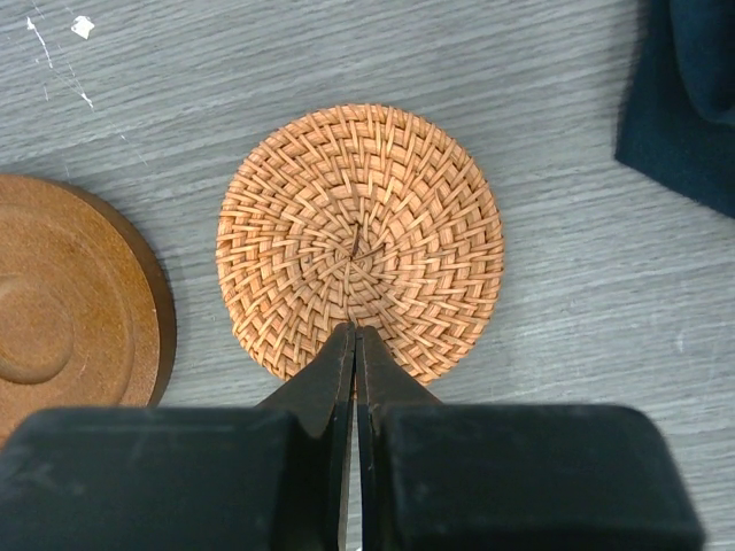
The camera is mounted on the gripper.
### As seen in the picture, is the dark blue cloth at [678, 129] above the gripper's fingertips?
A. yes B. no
A. yes

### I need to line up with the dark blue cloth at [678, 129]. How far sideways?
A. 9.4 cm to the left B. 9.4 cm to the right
B. 9.4 cm to the right

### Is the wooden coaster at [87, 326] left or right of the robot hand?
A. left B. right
A. left

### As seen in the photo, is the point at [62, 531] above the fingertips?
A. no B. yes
A. no

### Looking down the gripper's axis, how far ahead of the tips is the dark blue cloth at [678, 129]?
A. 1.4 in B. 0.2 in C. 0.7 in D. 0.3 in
A. 1.4 in

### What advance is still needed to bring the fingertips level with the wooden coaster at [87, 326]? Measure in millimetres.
6 mm

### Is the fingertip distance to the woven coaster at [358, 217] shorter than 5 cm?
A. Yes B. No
A. Yes

